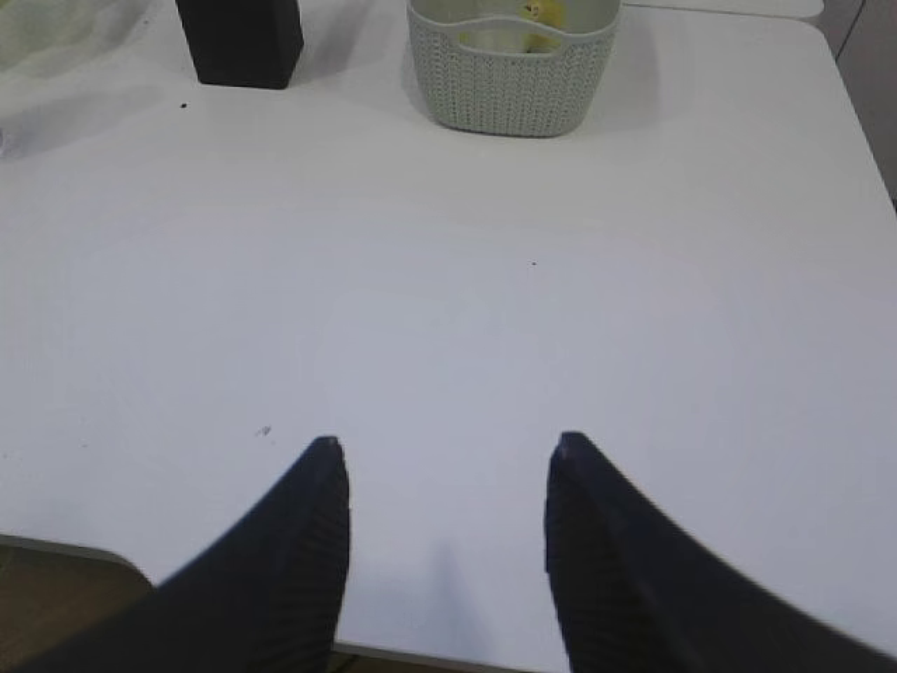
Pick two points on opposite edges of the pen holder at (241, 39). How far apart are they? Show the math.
Actual size ≈ 9.4 cm
Edges: (188, 44), (303, 44)
Size in the image = 303 - 188 = 115 px
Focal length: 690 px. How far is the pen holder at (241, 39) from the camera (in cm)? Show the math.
Depth = focal length · actual size / size in the image = 690 · 9.4 / 115 = 56.4 cm
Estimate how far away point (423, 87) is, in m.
0.521
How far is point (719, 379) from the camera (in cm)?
39.6
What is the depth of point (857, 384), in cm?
39.4
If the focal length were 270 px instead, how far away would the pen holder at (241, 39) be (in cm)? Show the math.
Depth = focal length · actual size / size in the image = 270 · 9.4 / 115 = 22.1 cm
